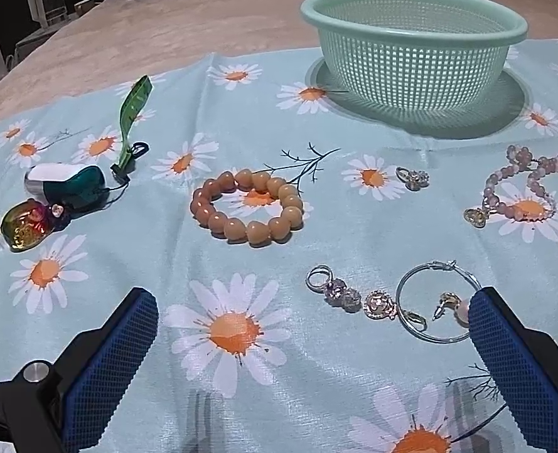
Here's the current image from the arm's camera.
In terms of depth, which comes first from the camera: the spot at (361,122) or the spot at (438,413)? The spot at (438,413)
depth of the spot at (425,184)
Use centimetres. 23 cm
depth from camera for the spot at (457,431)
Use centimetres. 13 cm
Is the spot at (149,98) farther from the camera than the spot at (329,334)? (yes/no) Yes
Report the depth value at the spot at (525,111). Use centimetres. 28 cm
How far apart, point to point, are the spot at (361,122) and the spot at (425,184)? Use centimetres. 8 cm
